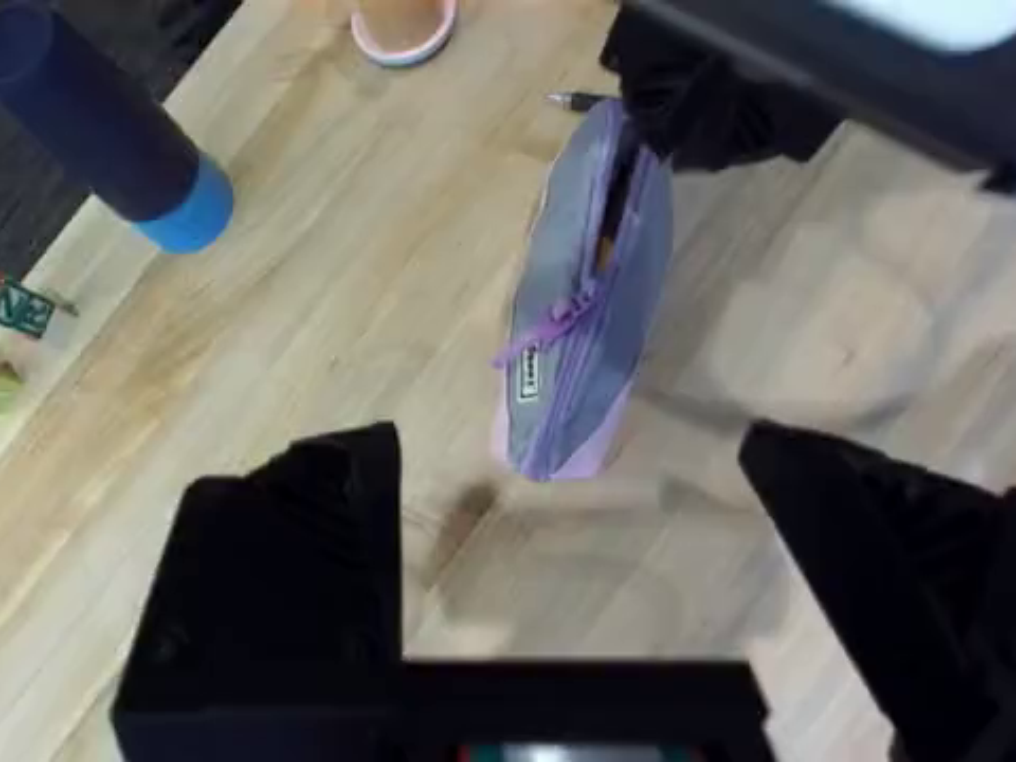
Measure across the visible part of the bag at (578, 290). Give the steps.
Real size ≈ 7.7 cm
Edge pixels: (523, 276), (654, 310)
Apparent size = √((654 - 523)² + (310 - 276)²) = 135 px
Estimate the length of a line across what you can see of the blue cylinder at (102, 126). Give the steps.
Real size ≈ 6.6 cm
Edge pixels: (64, 165), (140, 89)
Apparent size = √((140 - 64)² + (165 - 89)²) = 107 px
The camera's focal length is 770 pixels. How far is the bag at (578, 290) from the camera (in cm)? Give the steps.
Distance from the camera = focal length · real size / apparent size = 770 · 7.7 / 135 = 43.9 cm
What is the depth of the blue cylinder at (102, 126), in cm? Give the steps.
Distance from the camera = focal length · real size / apparent size = 770 · 6.6 / 107 = 47.5 cm
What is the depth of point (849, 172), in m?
0.49
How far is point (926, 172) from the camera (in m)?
0.48
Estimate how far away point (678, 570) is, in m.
0.46
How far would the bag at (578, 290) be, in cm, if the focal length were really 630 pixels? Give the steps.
Distance from the camera = focal length · real size / apparent size = 630 · 7.7 / 135 = 35.9 cm
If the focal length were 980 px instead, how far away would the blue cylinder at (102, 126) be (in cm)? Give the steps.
Distance from the camera = focal length · real size / apparent size = 980 · 6.6 / 107 = 60.4 cm
